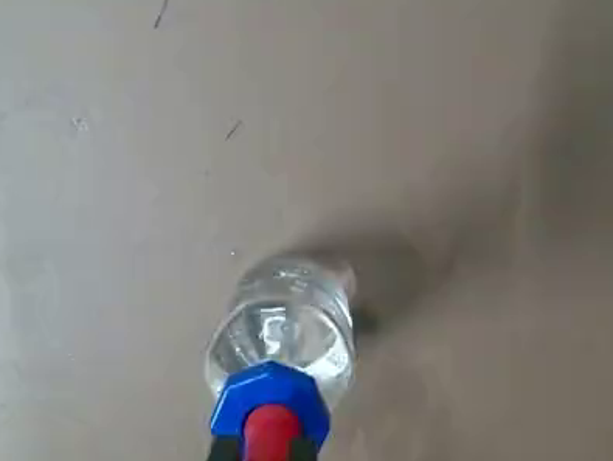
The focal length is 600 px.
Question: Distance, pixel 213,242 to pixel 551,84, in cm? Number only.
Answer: 16.2

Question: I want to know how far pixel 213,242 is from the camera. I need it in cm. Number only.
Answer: 27.5

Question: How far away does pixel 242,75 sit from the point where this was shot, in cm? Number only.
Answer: 25.8

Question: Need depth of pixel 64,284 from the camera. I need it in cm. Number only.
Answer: 28.1

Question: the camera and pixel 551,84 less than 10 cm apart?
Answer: no

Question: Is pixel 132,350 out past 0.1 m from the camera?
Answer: yes

